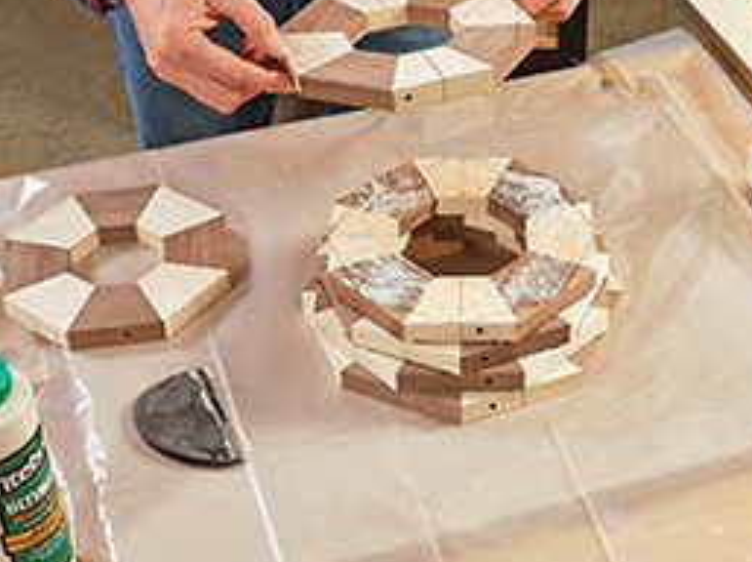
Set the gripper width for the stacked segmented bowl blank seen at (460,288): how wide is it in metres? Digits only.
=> 0.25
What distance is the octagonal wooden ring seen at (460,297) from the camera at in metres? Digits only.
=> 1.89
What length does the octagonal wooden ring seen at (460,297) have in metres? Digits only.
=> 0.22
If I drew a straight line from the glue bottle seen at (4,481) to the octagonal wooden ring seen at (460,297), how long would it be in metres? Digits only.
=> 0.40
